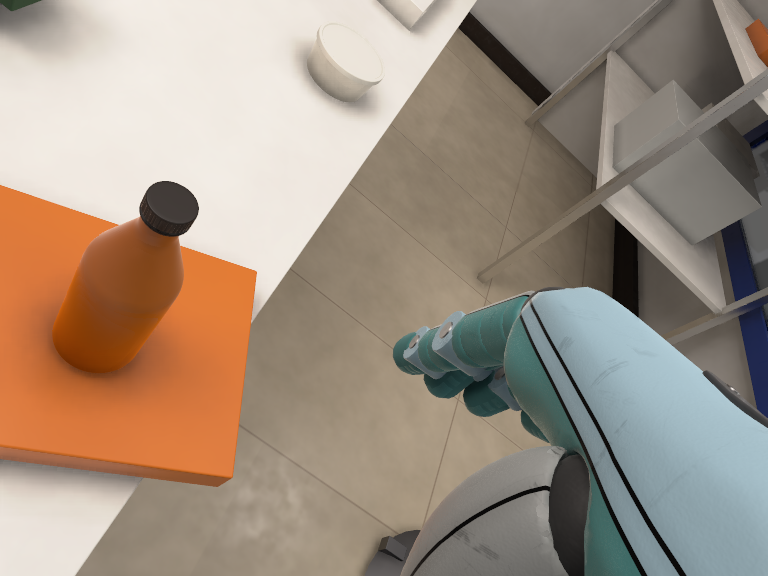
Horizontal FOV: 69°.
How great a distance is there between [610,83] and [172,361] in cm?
256.3

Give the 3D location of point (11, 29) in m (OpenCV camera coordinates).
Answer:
(-0.406, -0.282, 0.612)

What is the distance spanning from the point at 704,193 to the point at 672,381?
7.225ft

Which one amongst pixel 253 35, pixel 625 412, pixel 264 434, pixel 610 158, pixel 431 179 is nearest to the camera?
pixel 625 412

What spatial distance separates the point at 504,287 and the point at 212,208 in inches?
70.28

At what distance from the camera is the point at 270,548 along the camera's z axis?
125.6 cm

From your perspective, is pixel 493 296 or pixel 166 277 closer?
pixel 166 277

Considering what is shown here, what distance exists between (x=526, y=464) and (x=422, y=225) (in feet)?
6.878

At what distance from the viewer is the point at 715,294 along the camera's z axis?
79.64 inches

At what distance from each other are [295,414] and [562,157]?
2503 millimetres

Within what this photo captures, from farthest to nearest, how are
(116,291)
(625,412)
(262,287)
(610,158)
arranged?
(610,158) > (262,287) > (116,291) > (625,412)

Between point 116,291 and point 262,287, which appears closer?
point 116,291

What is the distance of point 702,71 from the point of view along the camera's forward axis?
9.189 feet

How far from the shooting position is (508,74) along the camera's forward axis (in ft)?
11.153

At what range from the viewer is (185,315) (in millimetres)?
532

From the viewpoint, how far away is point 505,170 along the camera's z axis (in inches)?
110.24

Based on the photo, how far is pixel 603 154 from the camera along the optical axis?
6.709 feet

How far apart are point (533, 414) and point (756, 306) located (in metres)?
2.174

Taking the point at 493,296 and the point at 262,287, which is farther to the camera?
the point at 493,296

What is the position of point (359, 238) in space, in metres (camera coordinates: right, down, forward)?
(-0.084, -0.169, 1.923)

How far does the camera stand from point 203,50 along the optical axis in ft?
2.551

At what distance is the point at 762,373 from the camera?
177.5 centimetres

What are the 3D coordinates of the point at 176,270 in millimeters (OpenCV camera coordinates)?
(-142, -12, 384)
